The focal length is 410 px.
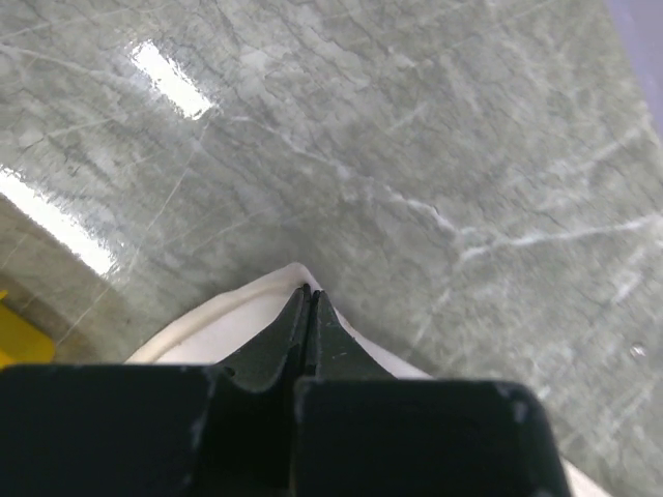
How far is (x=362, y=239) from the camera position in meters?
0.235

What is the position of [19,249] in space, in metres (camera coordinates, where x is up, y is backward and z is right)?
(0.001, -0.190, -0.147)

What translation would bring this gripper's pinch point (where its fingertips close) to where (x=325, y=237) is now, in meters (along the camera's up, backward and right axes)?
(0.025, -0.080, 0.004)

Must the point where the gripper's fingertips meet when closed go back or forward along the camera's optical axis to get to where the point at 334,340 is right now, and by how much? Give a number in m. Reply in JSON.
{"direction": "back", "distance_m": 0.053}

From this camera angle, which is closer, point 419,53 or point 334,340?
point 334,340

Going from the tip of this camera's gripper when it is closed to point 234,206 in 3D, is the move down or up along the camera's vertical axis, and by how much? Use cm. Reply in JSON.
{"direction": "up", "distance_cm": 4.1}

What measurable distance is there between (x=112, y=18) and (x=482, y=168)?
207 mm

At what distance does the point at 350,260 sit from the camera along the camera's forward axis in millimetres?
237

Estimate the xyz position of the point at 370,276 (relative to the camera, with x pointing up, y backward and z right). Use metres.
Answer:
(-0.015, -0.243, 0.024)

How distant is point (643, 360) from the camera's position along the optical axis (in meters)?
0.333

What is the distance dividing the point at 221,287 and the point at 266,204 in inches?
2.03

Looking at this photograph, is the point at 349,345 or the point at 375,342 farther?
the point at 375,342

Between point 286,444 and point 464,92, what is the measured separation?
22.2cm

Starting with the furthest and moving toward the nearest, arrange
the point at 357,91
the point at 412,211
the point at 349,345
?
the point at 412,211, the point at 357,91, the point at 349,345

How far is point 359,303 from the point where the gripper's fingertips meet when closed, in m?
0.100

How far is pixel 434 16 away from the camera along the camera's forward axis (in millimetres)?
213

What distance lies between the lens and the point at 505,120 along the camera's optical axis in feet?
0.788

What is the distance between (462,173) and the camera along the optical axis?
9.52 inches

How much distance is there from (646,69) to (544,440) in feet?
1.039

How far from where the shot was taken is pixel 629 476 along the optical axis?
0.370m

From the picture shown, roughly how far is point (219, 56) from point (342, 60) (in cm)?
6.1

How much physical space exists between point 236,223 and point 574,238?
22.8cm

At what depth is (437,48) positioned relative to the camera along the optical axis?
21.8 cm

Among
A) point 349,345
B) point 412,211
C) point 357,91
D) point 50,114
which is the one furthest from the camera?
point 412,211

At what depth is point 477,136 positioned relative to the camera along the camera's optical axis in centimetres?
23.8

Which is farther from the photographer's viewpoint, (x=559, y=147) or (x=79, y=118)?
(x=559, y=147)

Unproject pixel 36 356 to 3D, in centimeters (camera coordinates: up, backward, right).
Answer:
(-4.7, -17.8, -13.1)
